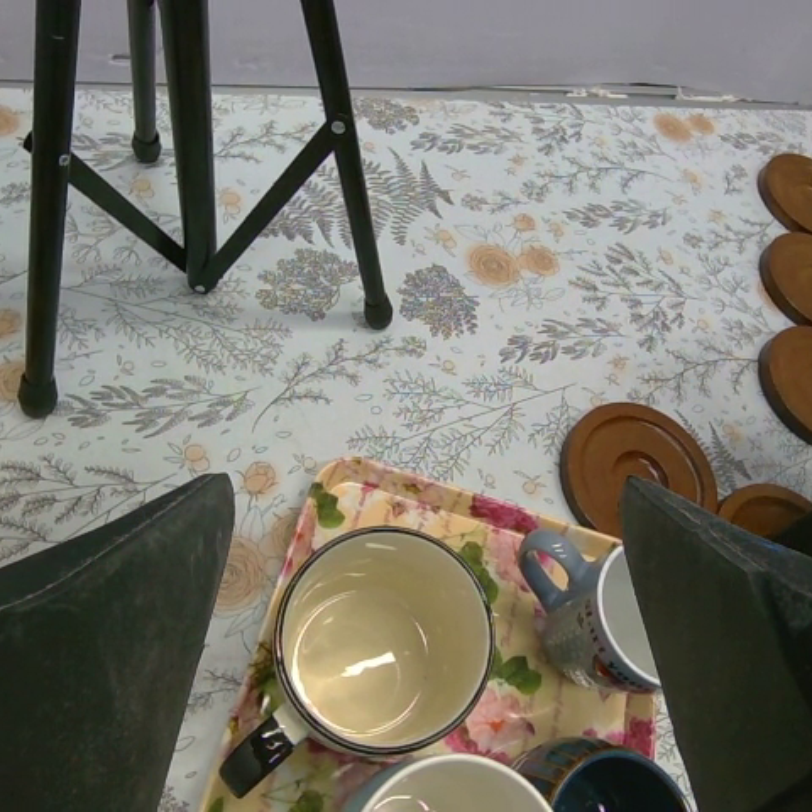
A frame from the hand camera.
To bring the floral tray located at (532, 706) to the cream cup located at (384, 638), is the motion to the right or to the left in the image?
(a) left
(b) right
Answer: (a)
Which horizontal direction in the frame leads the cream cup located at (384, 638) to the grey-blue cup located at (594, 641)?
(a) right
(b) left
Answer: (a)
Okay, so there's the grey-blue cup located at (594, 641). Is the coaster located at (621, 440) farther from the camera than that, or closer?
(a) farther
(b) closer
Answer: (a)
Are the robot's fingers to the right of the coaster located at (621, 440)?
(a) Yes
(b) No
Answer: (b)
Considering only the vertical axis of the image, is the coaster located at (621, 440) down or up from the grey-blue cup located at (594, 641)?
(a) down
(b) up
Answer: (b)
